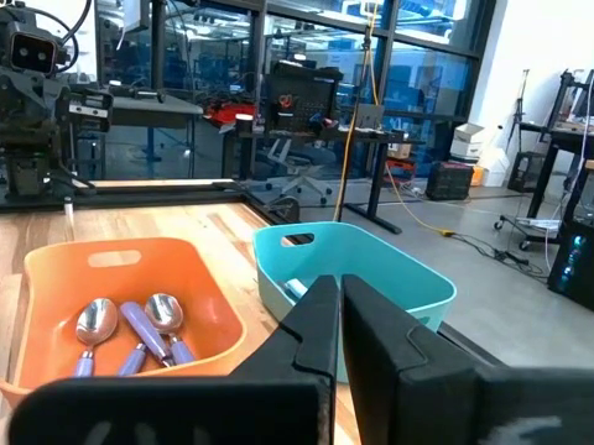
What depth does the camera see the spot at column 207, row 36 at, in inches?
145in
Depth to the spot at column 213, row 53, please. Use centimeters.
375cm
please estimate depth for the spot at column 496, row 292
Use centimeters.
251cm
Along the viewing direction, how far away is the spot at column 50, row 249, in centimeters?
36cm
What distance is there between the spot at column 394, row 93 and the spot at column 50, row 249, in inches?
197in
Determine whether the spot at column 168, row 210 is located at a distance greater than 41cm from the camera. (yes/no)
yes
